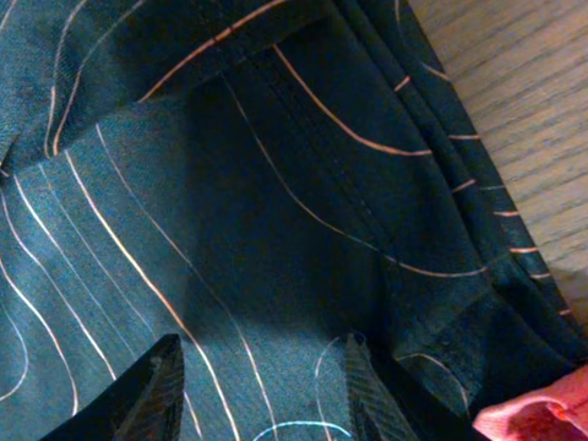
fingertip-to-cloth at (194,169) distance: 4.9 cm
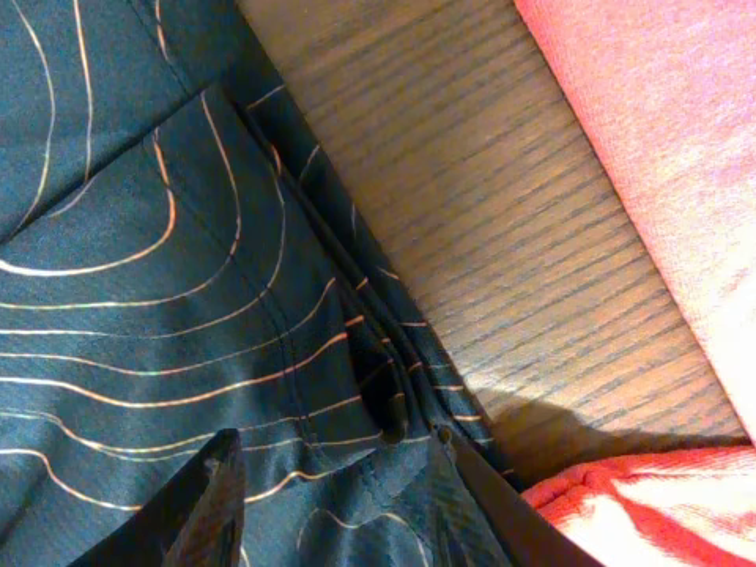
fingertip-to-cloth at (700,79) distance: 10.8 cm
